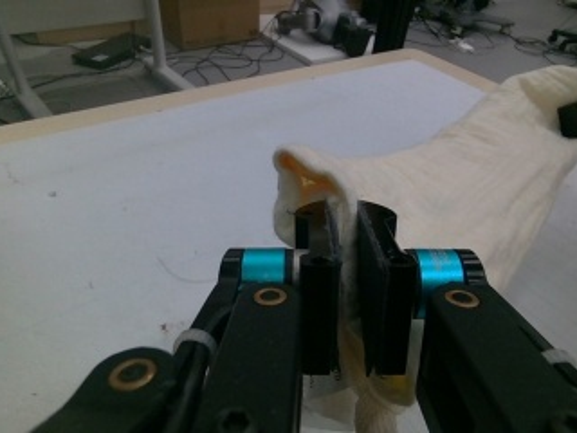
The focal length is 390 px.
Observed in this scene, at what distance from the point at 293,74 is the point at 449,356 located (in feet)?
1.772

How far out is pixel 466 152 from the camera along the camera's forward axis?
0.212 metres

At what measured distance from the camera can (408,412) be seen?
196mm

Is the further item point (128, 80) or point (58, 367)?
point (128, 80)

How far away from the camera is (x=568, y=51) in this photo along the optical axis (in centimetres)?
286.3

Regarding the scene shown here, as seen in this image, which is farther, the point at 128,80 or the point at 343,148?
the point at 128,80

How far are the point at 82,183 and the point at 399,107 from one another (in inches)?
13.54

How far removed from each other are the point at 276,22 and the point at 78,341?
2657mm

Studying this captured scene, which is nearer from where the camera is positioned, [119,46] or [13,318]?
[13,318]

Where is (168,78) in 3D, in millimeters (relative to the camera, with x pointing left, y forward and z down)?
(553, 1827, -638)

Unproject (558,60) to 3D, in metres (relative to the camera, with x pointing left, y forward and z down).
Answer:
(-1.908, 2.677, -1.105)

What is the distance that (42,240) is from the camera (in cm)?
26.7

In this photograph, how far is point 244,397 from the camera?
0.162 feet

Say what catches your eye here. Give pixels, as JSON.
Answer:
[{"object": "bunched cloth", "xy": [460, 170]}]

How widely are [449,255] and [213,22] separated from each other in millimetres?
2496

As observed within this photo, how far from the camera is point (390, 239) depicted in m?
0.087

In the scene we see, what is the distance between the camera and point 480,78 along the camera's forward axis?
559 millimetres

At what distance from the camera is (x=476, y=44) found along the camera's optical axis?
280.5 centimetres
